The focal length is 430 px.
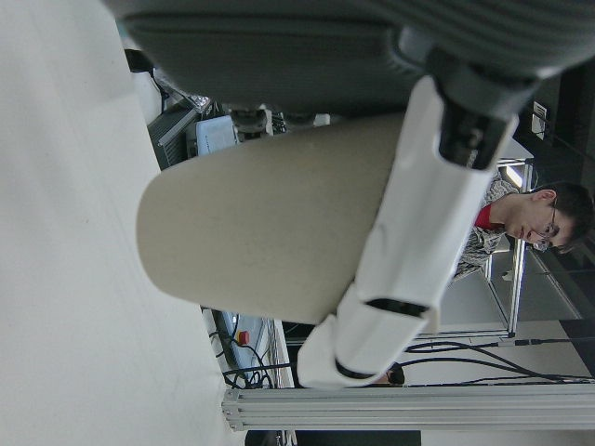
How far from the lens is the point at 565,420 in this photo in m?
0.599

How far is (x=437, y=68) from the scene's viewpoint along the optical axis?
72 millimetres

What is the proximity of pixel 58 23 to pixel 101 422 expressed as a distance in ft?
1.173

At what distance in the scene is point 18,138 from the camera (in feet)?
1.055

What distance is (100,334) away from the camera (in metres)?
0.400

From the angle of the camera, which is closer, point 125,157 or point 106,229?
point 106,229

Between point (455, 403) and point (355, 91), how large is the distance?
0.640 m

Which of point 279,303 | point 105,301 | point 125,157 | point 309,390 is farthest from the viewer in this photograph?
point 309,390

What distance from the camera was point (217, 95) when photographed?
0.095m

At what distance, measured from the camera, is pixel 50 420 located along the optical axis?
0.331 meters

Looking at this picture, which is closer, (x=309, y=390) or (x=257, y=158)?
(x=257, y=158)

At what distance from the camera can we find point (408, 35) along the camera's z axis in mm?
73

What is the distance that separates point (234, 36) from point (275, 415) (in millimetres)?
688

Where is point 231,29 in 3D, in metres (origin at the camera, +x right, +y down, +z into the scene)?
(-0.011, -0.033, 0.073)

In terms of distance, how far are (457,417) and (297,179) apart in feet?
2.080

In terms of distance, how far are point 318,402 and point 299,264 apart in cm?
61.2

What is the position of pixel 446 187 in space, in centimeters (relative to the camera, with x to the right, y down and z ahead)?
(2.6, -0.6, 7.6)

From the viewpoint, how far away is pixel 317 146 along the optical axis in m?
0.114

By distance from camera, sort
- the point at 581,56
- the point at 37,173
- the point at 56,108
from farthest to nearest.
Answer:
the point at 56,108 → the point at 37,173 → the point at 581,56

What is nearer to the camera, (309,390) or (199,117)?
(309,390)

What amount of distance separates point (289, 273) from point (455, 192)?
0.050 metres

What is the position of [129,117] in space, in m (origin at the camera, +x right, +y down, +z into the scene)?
(-0.188, -0.115, 0.477)

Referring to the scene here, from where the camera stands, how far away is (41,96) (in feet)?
1.143
